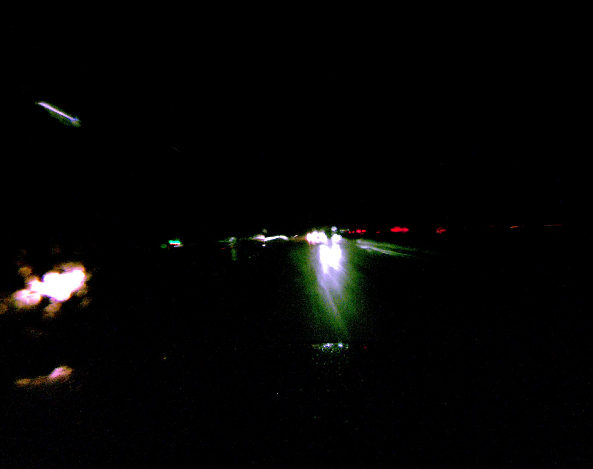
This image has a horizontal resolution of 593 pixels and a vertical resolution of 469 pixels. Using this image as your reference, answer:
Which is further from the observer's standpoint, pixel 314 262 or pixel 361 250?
pixel 361 250

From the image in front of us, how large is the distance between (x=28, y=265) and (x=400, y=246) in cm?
1574

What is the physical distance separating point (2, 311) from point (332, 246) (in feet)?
75.0

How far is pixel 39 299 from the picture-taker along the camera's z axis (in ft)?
9.72

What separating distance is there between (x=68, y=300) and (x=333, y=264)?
9455mm

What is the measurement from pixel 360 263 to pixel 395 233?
1173 cm

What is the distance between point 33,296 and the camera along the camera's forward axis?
2.96 metres

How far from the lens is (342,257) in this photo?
13957 millimetres

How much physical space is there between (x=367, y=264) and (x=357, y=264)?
52 cm

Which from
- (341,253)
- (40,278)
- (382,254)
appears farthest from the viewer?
(341,253)

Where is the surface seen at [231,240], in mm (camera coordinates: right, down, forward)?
(-3039, 183, 9567)

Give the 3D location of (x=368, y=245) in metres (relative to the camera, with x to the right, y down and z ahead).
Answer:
(7.19, 0.92, 21.04)

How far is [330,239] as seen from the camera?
34.1m

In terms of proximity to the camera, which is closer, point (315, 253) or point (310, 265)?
point (310, 265)

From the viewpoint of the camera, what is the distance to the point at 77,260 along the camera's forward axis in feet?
10.1

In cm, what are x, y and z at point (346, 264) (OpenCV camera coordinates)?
(251, 144, 1081)

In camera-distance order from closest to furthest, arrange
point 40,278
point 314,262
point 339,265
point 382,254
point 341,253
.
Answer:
point 40,278 → point 339,265 → point 314,262 → point 382,254 → point 341,253

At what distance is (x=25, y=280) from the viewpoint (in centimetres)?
314

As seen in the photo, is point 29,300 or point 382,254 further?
point 382,254

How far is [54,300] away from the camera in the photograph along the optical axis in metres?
2.99

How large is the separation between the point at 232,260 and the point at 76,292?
6786mm

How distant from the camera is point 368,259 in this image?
41.5 ft

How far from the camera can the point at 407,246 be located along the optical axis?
1340cm
